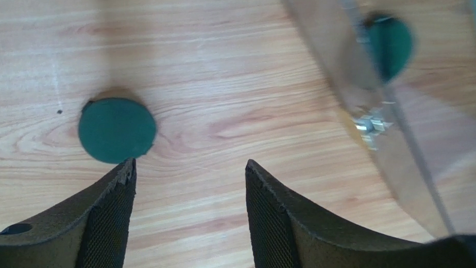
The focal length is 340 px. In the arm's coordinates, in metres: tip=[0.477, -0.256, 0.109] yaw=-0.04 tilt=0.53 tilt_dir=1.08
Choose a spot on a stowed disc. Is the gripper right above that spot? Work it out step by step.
Stowed disc: at (390, 47)
Spot straight below the gripper: (158, 99)
Offset right in the image ≈ 0.173 m
Offset up in the image ≈ 0.033 m
Image right, in the arm's axes = (cos(yaw), sin(yaw)) = (cos(-0.04), sin(-0.04)) = (0.999, -0.040)
Image up, in the arm's axes = (-sin(yaw), cos(yaw)) = (0.040, 0.999)
Move = offset right × image right + offset up × image up = 0.173 × (0.999, -0.040) + 0.033 × (0.040, 0.999) = (0.174, 0.026) m
Target = tip + move = (0.477, -0.256) + (0.174, 0.026) = (0.651, -0.230) m
Length of the move = √(0.174² + 0.026²) = 0.176 m
Lined up (within 0.02 m)? 0.176 ≥ 0.02, so no
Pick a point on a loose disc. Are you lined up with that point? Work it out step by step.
Loose disc: at (116, 130)
Spot straight below the gripper: (158, 99)
Offset right in the image ≈ -0.030 m
Offset up in the image ≈ -0.019 m
Image right, in the arm's axes = (cos(yaw), sin(yaw)) = (cos(-0.04), sin(-0.04)) = (0.999, -0.040)
Image up, in the arm's axes = (-sin(yaw), cos(yaw)) = (0.040, 0.999)
Move = offset right × image right + offset up × image up = -0.030 × (0.999, -0.040) + (-0.019) × (0.040, 0.999) = (-0.031, -0.018) m
Target = tip + move = (0.477, -0.256) + (-0.031, -0.018) = (0.446, -0.274) m
Length of the move = √((-0.031)² + (-0.018)²) = 0.036 m
Lined up (within 0.02 m)? 0.036 ≥ 0.02, so no
